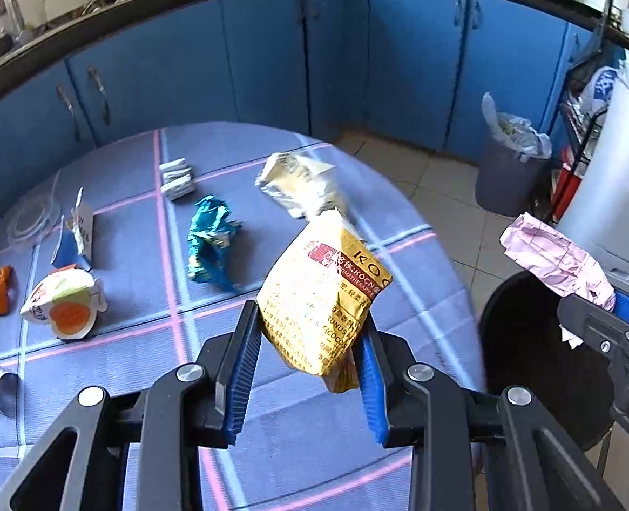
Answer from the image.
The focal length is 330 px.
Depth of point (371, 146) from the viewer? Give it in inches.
54.8
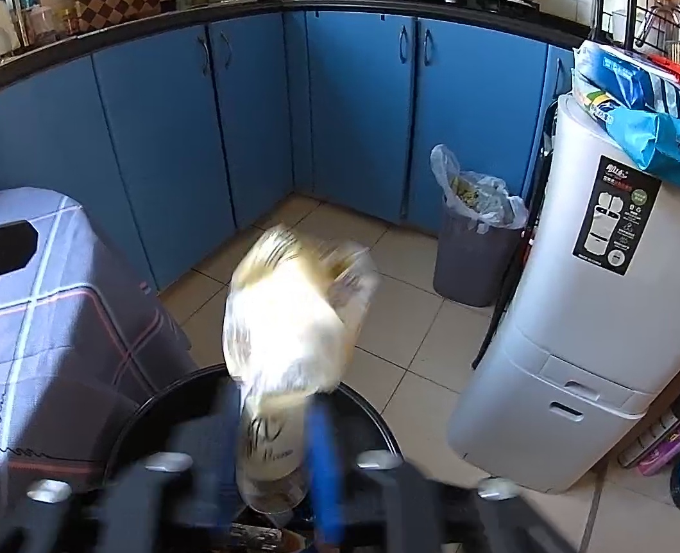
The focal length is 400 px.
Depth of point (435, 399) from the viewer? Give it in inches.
35.4
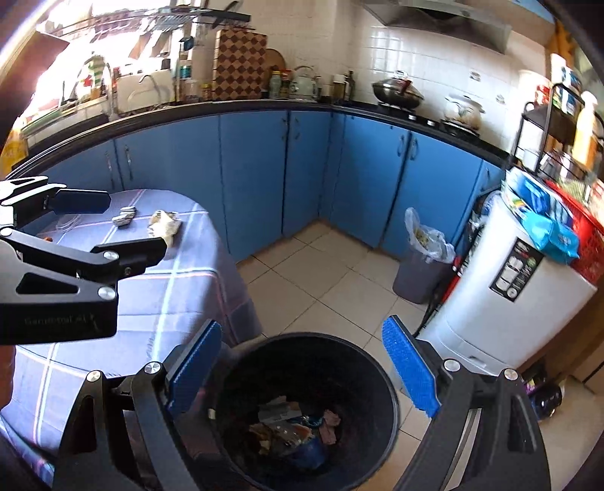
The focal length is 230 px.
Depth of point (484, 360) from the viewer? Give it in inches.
17.2
